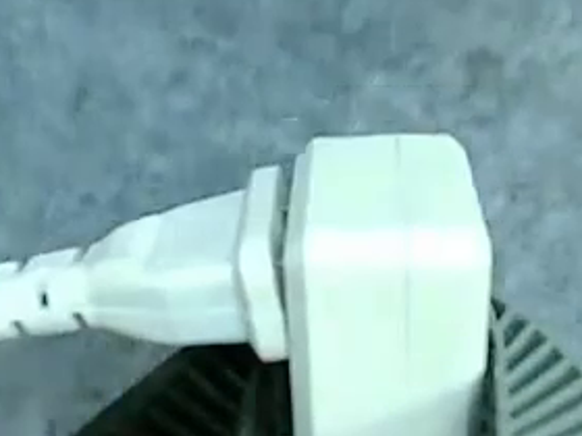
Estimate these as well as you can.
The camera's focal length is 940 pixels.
Less than 6.6 inches from the camera: is that where the plug near column 154, row 277 is? Reply YES or NO. YES
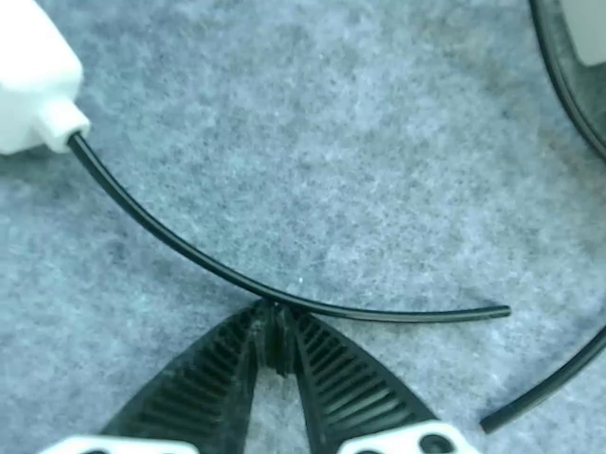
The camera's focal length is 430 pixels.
Less than 3.8 inches from the camera: is that where the spot at column 371, row 157 is? Reply YES or NO. NO
